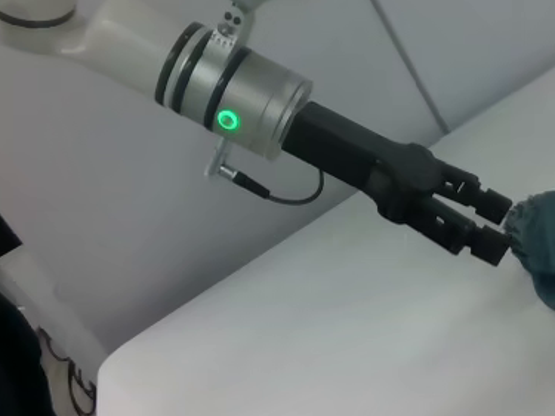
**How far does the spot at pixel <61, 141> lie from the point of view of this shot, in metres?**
0.827 m

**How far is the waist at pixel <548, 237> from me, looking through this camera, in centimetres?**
52.1 cm

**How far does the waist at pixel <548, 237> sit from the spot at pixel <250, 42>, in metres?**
0.393 m

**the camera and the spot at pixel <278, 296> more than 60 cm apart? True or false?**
True

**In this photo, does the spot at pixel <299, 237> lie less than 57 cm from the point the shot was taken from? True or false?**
False

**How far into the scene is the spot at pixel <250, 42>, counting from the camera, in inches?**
32.4 in

